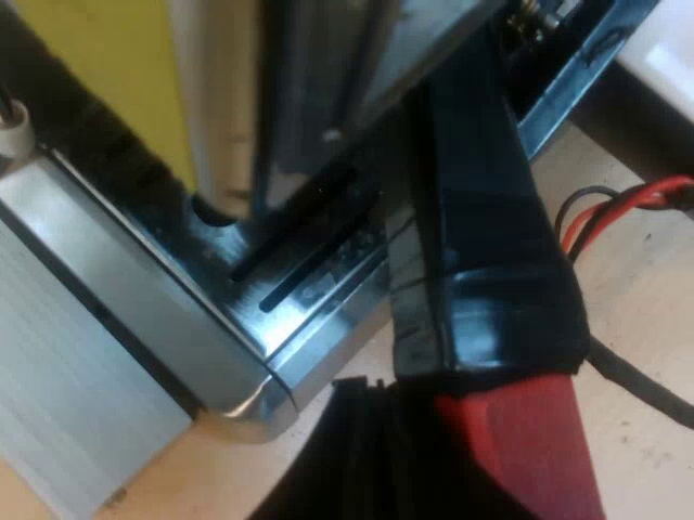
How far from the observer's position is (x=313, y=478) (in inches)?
3.25

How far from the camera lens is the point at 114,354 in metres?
0.225

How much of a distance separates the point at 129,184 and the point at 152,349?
60 mm

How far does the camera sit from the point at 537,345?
0.095m

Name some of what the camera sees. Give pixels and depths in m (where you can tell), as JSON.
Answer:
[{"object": "drip tray", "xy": [228, 337], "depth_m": 0.230}, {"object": "espresso machine", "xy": [304, 76]}, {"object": "handle", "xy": [488, 260]}]

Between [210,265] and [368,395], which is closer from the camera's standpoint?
[368,395]

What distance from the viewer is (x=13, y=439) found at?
21.2 cm

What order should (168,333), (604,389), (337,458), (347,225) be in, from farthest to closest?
(604,389) → (347,225) → (168,333) → (337,458)

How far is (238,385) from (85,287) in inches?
2.46

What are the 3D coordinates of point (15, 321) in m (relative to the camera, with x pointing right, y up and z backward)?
(-0.113, -0.015, -0.221)

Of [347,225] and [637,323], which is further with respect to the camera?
[637,323]

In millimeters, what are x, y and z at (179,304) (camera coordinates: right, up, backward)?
(-61, -10, -229)

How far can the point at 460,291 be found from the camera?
0.320 ft

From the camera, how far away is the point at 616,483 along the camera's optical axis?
30.9 centimetres

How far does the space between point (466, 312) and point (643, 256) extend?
0.928ft

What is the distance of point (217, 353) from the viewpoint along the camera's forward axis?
0.748ft

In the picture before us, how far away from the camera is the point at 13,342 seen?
21.9 centimetres

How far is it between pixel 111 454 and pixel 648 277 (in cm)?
26.9
